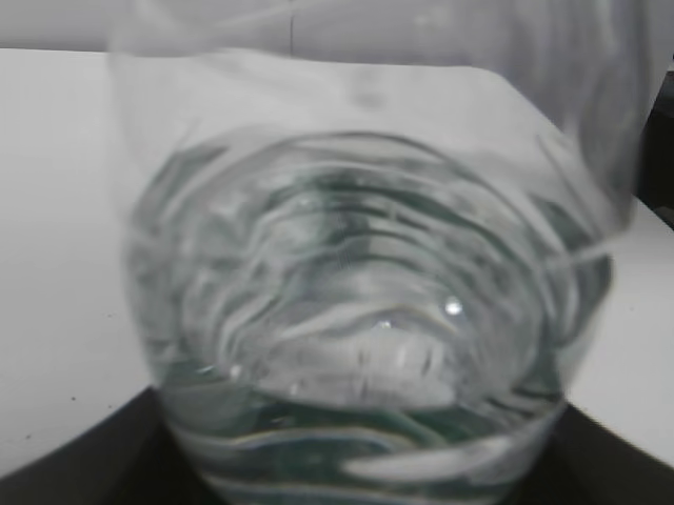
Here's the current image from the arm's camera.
The 3D distance between pixel <41, 451> and pixel <37, 266> comes to 9cm.
From the lens, pixel <393, 18> is about 52cm away.
distance from pixel <393, 18> to pixel <33, 361> is roughly 46cm
